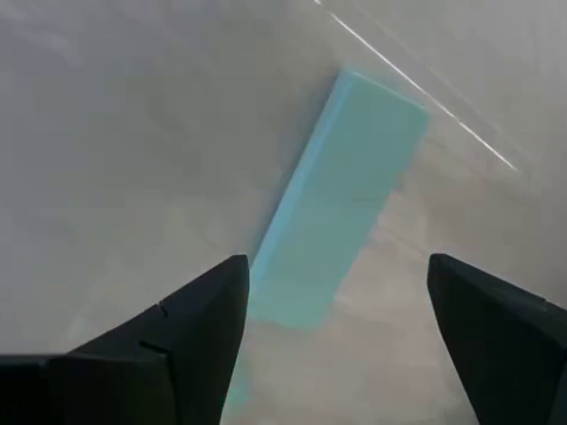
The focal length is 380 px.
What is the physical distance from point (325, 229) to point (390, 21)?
0.076 m

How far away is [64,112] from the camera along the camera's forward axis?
0.124 metres

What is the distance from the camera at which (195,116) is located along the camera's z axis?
128 millimetres

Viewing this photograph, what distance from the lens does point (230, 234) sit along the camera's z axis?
14.7cm

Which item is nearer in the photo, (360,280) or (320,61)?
(320,61)

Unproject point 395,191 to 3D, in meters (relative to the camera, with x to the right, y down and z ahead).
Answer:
(0.043, -0.008, 0.146)

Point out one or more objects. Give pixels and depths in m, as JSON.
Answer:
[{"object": "mint-teal bar", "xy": [338, 201], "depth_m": 0.144}]

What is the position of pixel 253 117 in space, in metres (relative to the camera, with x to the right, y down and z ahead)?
(-0.010, -0.032, 0.130)

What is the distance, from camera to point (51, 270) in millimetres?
146

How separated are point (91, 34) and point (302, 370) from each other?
156 mm

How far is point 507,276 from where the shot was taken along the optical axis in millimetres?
171

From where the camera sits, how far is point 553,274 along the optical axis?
17.4 centimetres

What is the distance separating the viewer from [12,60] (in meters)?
0.117

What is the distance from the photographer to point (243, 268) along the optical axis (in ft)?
0.331

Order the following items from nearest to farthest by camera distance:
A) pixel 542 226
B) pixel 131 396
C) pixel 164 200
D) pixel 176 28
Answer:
pixel 131 396, pixel 176 28, pixel 164 200, pixel 542 226

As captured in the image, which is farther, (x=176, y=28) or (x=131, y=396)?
(x=176, y=28)

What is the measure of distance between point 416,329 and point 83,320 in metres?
0.143

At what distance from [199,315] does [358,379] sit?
14.2cm
